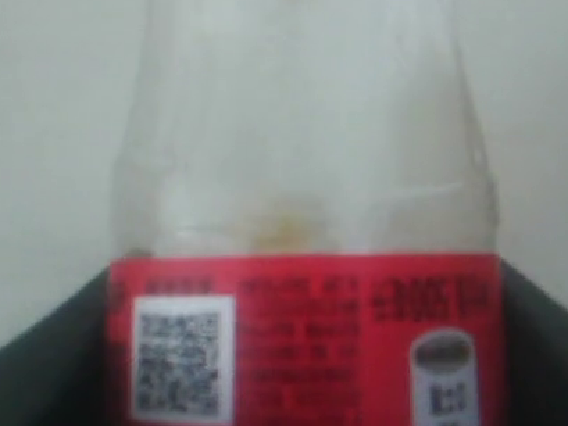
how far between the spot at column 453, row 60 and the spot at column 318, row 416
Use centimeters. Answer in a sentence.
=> A straight line from the spot at column 453, row 60 to the spot at column 318, row 416 would be 9.8 cm long.
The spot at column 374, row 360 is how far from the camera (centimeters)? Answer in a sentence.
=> The scene depth at the spot at column 374, row 360 is 8.6 cm.
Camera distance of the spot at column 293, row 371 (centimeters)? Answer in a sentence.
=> The spot at column 293, row 371 lies at roughly 8.5 cm from the camera.
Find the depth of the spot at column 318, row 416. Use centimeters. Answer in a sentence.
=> The spot at column 318, row 416 appears at a camera distance of 8.5 cm.
